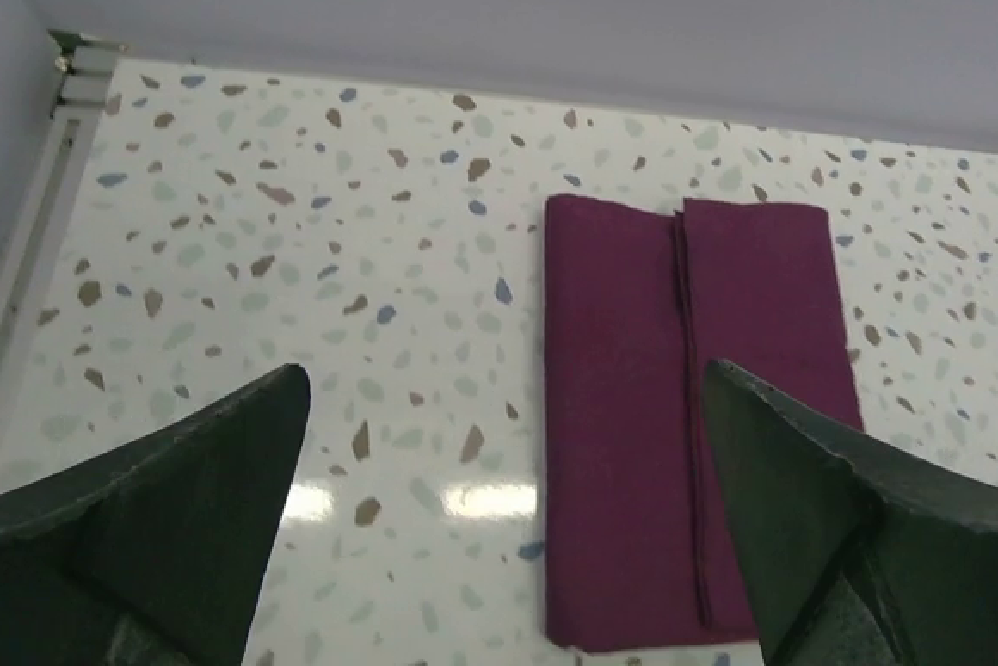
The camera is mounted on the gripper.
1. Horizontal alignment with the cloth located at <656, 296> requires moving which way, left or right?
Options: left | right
right
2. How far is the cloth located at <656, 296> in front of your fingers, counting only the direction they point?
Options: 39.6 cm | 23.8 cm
23.8 cm
